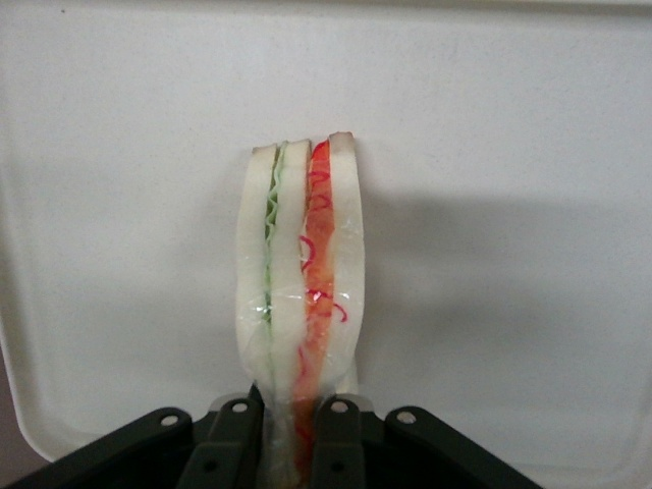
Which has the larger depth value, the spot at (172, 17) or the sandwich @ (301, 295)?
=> Measured from the camera, the farther of the spot at (172, 17) and the sandwich @ (301, 295) is the spot at (172, 17).
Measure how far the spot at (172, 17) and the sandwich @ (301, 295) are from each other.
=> The real-world distance between the spot at (172, 17) and the sandwich @ (301, 295) is approximately 14.3 cm.
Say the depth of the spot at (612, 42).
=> The z-distance from the camera to the spot at (612, 42) is 17.3 cm.
